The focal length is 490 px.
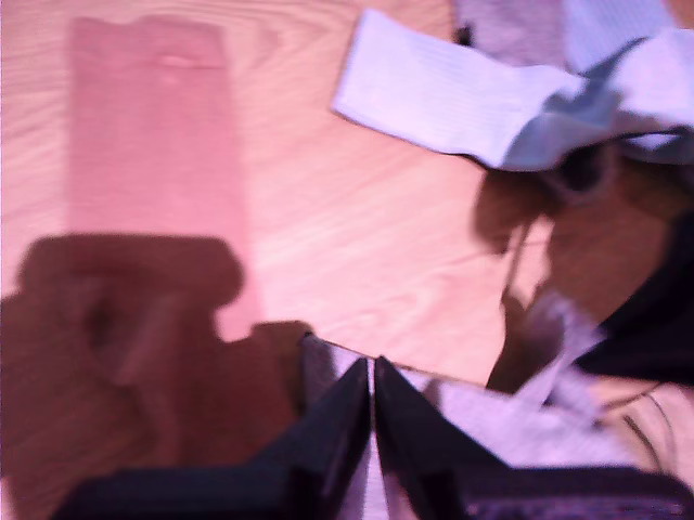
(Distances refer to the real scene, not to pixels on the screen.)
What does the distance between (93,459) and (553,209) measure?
26.9 centimetres

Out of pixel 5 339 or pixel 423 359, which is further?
pixel 423 359

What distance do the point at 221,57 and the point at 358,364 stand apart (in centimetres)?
20.3

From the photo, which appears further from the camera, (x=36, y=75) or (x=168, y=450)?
(x=36, y=75)

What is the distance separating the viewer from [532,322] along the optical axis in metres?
0.264

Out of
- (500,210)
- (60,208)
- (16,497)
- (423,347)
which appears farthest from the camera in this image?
(500,210)

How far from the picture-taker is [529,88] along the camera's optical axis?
0.297 m

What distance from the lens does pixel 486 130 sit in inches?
10.97

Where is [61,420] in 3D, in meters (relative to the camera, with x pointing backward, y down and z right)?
(-0.195, 0.062, -0.116)

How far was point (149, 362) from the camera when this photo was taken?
21.0 cm

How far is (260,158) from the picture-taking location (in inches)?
9.88

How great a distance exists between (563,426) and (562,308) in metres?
0.057

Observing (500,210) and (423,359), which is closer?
(423,359)

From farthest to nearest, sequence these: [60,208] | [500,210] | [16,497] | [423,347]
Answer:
[500,210], [423,347], [60,208], [16,497]

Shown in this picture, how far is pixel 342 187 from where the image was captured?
0.260m

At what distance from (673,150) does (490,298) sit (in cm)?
16.2

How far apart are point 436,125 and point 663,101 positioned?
0.146 metres

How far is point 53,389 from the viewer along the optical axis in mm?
198

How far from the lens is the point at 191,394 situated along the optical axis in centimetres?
21.1

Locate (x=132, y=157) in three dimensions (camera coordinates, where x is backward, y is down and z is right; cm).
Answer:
(-23.3, -5.1, -10.5)

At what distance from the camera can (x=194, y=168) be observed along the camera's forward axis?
0.240m

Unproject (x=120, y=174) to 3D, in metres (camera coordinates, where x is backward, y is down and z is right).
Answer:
(-0.229, -0.042, -0.108)

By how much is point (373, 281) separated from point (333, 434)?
0.534ft
